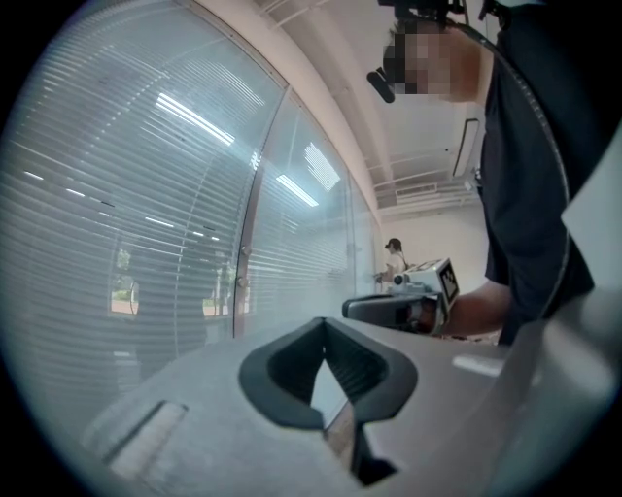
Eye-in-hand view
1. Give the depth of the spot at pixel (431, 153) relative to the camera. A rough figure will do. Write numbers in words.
Two hundred fourteen centimetres.
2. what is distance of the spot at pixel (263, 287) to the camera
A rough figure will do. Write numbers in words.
Forty-eight centimetres.
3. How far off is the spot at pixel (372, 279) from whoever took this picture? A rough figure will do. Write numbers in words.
One hundred ninety-four centimetres.
